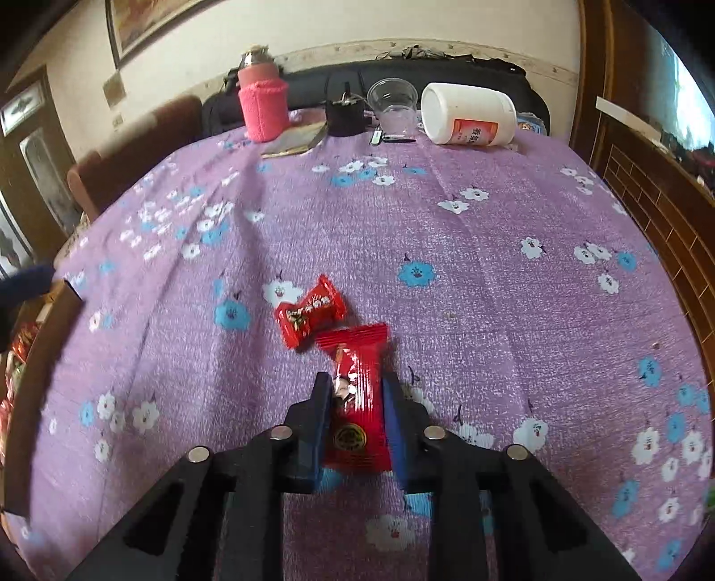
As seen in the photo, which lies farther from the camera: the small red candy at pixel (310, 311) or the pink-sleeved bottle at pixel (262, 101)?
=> pink-sleeved bottle
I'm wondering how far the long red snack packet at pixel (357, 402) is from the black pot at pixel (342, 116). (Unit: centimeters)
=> 39.7
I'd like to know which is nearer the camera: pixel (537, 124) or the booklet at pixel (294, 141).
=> booklet at pixel (294, 141)
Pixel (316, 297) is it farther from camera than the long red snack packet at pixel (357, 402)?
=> yes
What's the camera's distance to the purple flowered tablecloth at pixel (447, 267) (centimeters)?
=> 17.1
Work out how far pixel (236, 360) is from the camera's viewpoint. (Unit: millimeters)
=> 143
